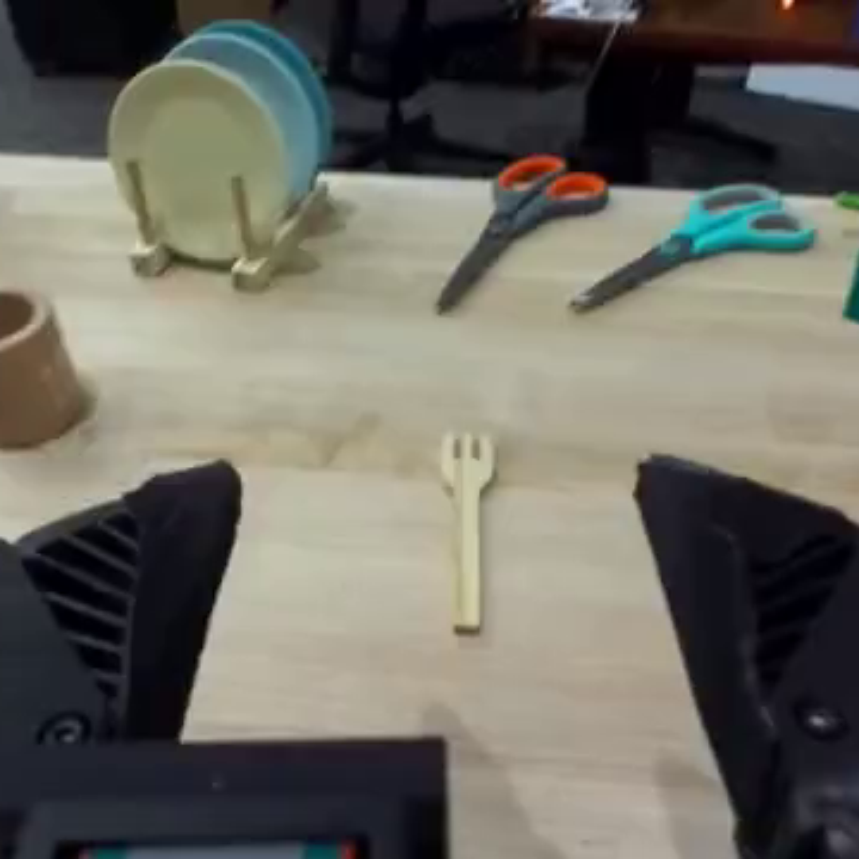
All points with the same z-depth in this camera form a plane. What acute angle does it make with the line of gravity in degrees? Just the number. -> 42
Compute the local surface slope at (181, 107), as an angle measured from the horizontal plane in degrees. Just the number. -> 78
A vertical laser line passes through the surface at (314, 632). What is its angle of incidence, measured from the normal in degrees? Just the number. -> 0
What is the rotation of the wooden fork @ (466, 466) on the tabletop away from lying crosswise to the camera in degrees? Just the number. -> 83
